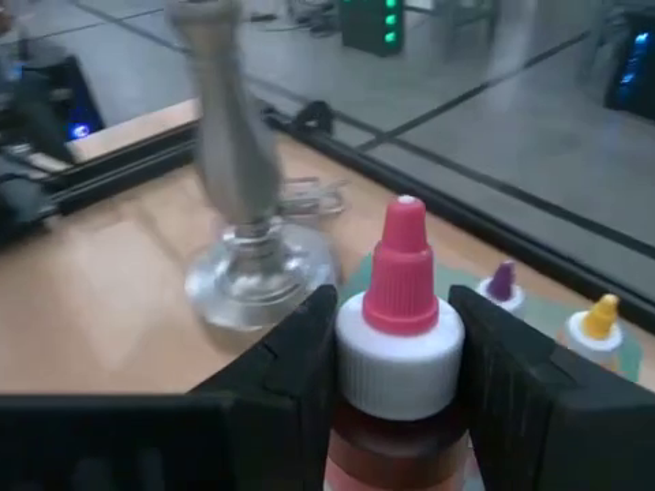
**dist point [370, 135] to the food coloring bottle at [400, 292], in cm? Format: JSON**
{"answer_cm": 237.5}

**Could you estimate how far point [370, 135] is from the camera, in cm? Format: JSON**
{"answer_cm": 236.9}

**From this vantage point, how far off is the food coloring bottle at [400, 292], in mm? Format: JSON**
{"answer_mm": 82}

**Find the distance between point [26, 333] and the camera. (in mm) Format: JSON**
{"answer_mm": 390}

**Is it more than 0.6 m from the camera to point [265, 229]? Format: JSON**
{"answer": false}

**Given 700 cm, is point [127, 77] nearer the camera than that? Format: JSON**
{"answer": true}

